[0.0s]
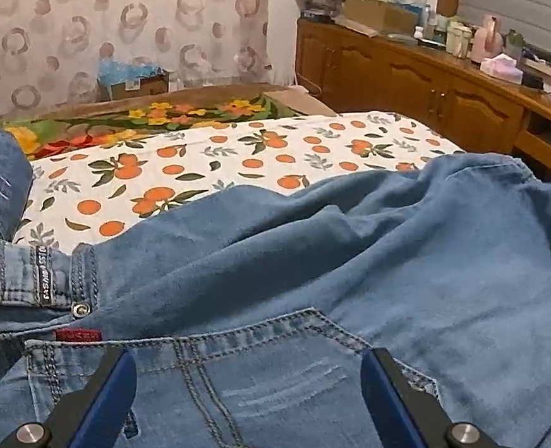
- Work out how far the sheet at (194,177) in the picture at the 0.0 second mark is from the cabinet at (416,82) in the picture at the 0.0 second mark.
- about 1539mm
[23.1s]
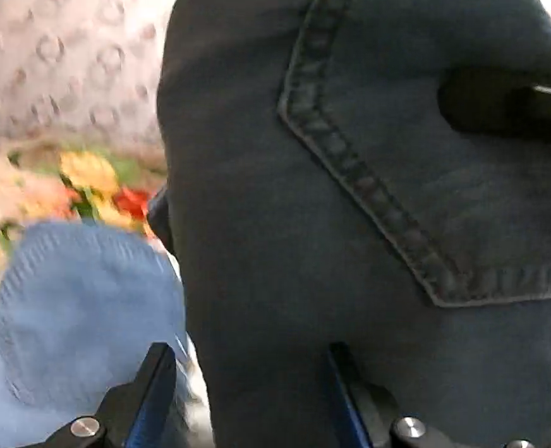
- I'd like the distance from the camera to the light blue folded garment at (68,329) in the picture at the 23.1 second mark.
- about 237mm
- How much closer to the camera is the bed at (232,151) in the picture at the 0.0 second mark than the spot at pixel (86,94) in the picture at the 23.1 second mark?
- 1350mm
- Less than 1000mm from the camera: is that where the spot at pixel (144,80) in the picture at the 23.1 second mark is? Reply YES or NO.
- NO
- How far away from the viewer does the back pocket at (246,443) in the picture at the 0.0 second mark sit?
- about 138mm
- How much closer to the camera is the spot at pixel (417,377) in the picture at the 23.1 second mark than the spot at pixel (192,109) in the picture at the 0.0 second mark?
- 1220mm
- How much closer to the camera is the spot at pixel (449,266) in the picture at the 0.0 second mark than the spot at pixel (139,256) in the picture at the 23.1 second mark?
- 75mm
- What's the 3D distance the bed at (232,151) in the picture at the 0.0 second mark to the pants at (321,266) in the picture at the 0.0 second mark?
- about 216mm
